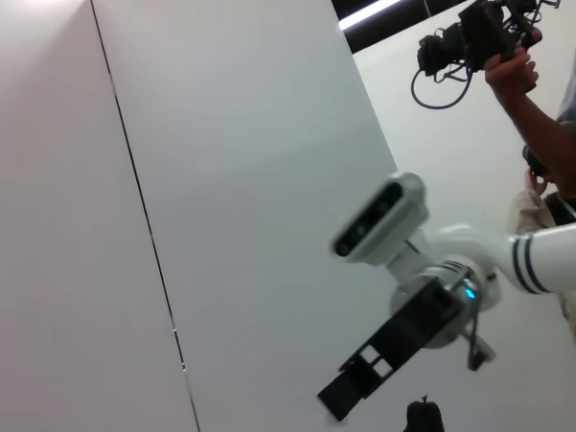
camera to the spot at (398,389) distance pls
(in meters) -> 0.812 m.
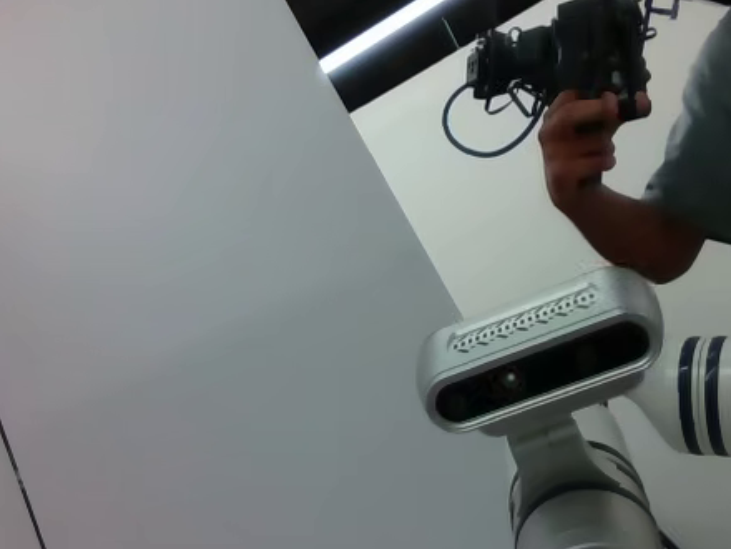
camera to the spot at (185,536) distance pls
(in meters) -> 0.844 m.
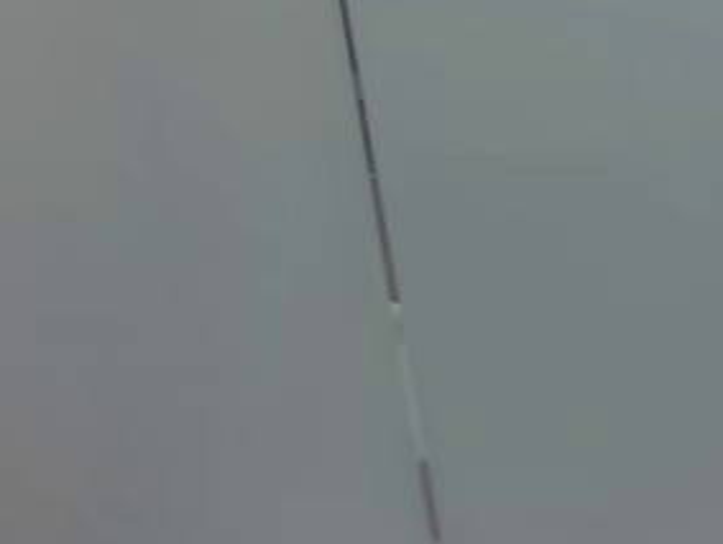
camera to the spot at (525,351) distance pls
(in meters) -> 0.860 m.
